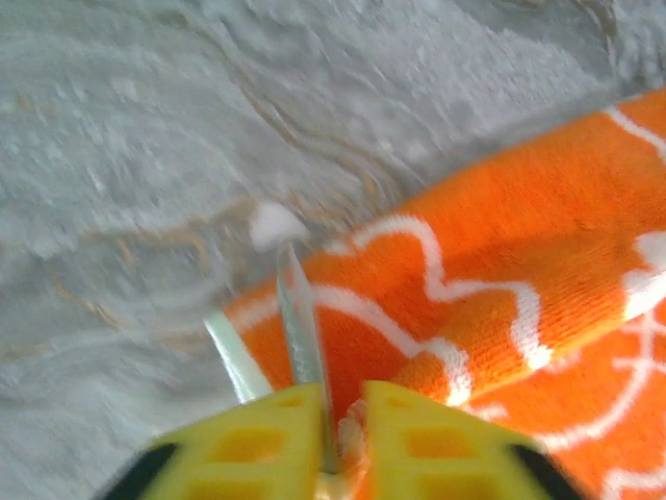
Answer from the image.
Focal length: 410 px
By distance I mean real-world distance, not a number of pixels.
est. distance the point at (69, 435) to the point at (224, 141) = 11.5 cm.
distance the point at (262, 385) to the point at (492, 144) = 14.2 cm.
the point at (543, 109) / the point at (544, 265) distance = 9.8 cm.
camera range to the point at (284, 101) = 16.5 cm.
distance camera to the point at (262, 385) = 11.6 cm.
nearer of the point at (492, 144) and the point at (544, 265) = The point at (544, 265).
